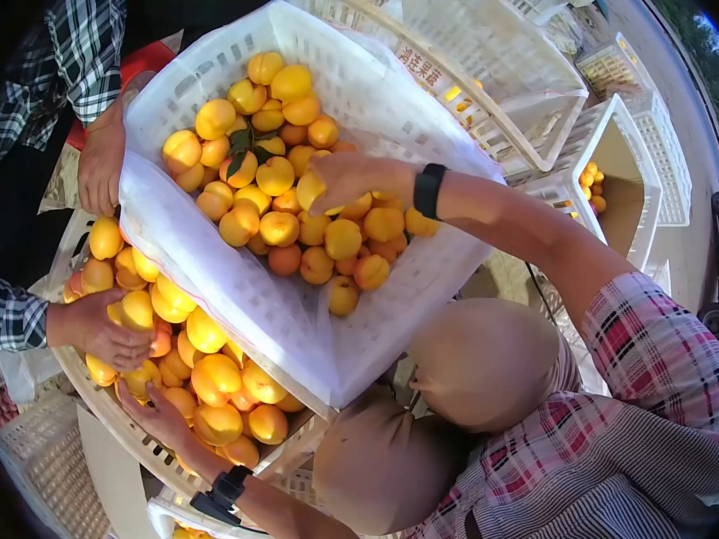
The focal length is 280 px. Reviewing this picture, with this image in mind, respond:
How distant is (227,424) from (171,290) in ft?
0.666

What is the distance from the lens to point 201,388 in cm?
30.5

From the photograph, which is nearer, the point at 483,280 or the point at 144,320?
the point at 144,320

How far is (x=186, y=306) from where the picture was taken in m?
0.311

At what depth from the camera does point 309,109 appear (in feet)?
1.487

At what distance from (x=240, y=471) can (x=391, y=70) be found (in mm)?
558

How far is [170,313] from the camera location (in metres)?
0.298

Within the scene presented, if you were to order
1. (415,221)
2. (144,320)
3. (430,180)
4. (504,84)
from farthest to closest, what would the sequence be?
(504,84) → (415,221) → (144,320) → (430,180)

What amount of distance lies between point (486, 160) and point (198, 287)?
0.375 metres

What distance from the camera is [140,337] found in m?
0.275

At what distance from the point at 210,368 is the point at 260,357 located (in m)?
0.100

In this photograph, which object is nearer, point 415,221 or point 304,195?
point 304,195

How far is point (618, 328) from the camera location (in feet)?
0.398

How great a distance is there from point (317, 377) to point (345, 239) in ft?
0.808

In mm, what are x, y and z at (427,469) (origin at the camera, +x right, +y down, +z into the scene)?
(58, 177, 192)

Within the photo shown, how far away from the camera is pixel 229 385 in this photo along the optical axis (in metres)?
0.325

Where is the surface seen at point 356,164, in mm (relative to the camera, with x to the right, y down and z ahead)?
(-4, -121, 303)

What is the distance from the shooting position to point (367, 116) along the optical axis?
0.410 meters

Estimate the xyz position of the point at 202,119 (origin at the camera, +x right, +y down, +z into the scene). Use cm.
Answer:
(-26.2, -24.9, 35.4)

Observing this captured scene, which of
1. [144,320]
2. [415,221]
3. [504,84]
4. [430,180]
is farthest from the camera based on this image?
[504,84]

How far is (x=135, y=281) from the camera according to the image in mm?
318

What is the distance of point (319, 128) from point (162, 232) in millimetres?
358

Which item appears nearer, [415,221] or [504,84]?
[415,221]
